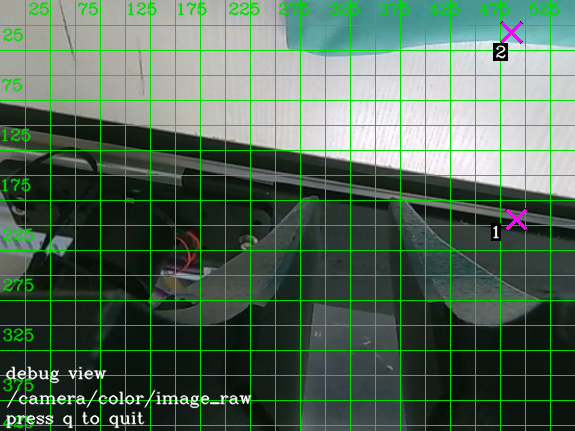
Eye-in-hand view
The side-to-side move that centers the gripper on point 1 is 11.7 centimetres right.
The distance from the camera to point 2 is 25.8 centimetres.
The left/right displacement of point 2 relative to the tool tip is 8.3 centimetres right.
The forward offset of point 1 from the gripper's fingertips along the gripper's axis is 10.3 centimetres.
